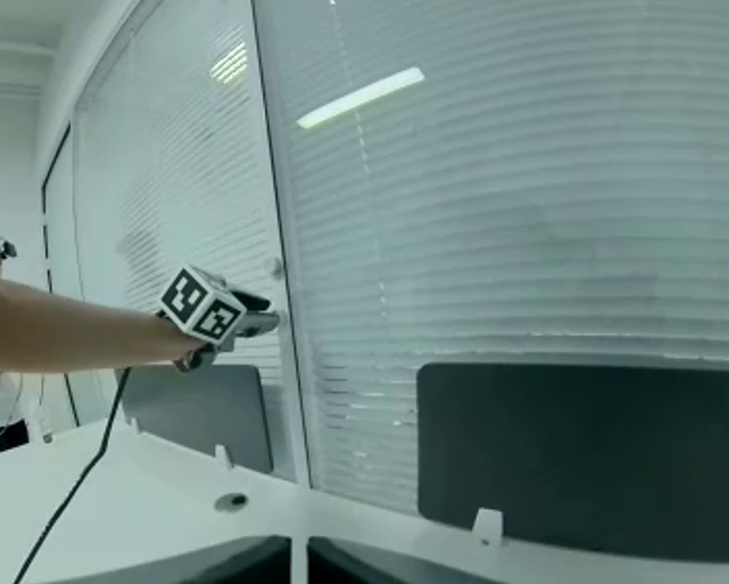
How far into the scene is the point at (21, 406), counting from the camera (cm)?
Approximately 119.1 cm.
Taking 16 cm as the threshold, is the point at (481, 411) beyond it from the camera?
Yep.
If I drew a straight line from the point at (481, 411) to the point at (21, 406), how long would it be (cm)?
Approximately 253.4 cm.
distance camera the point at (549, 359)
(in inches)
Approximately 14.1 in.
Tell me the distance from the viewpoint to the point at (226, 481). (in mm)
Approximately 520 mm.
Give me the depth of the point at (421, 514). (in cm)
Approximately 38.6 cm.
